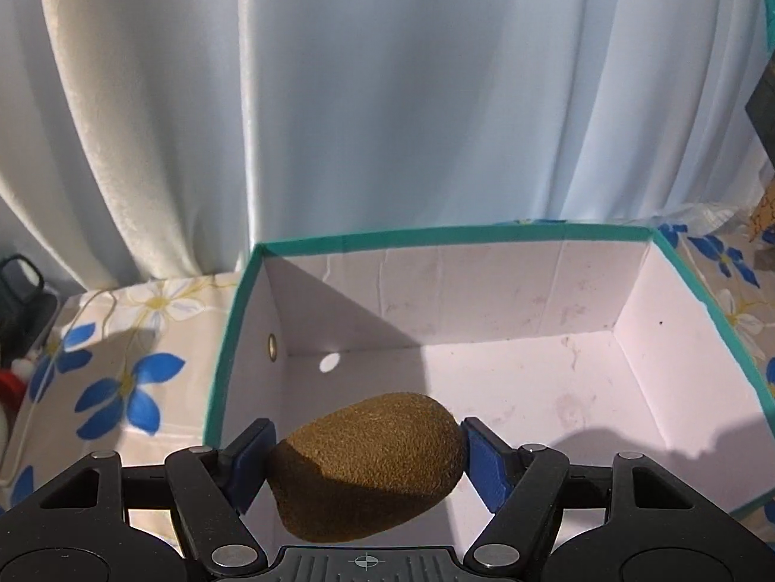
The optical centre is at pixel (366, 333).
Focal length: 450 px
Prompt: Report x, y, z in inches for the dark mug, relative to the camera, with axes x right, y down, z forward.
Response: (-15.0, -1.0, 13.9)

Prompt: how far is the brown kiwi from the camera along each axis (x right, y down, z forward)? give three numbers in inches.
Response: (0.1, 1.5, 4.5)

